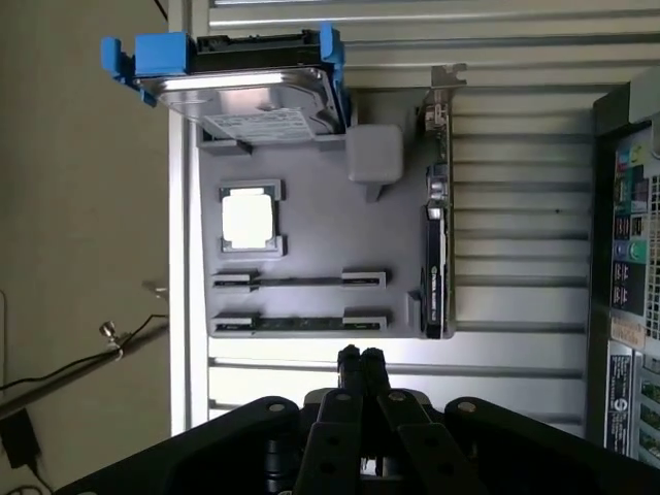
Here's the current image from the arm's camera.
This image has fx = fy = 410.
Quick one: depth of the spot at <582, 273>?
Answer:
Approximately 33.3 cm
What's the distance from my viewpoint to the spot at <170, 225>?
Answer:
Approximately 36.6 cm
Quick one: the spot at <591, 407> nearer the lens than the spot at <47, 193>?
Answer:
Yes
Pick the farther one: the spot at <288, 327> or the spot at <42, 167>.
Answer:
The spot at <42, 167>
Please verify whether the lens is less than 60 cm from the spot at <104, 89>.
Answer:
No
